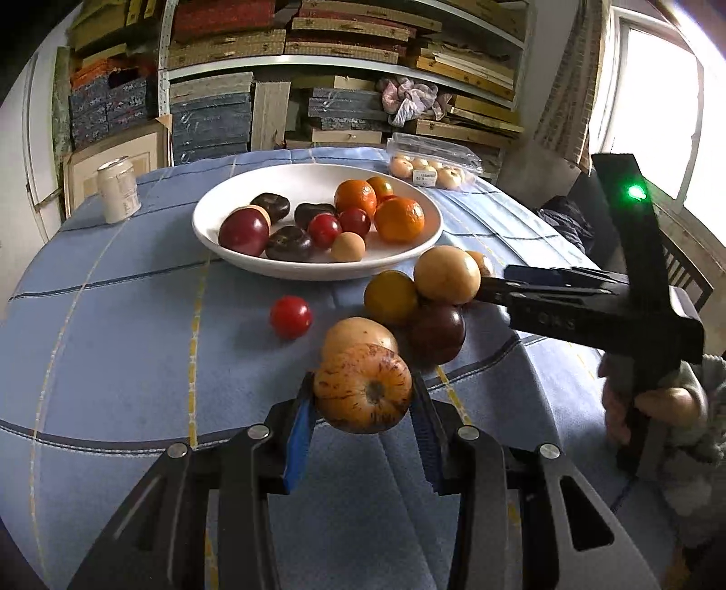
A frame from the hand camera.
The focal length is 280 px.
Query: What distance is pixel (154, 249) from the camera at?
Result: 231 mm
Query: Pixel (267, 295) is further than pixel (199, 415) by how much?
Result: 75 mm
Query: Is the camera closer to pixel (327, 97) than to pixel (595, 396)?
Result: nope
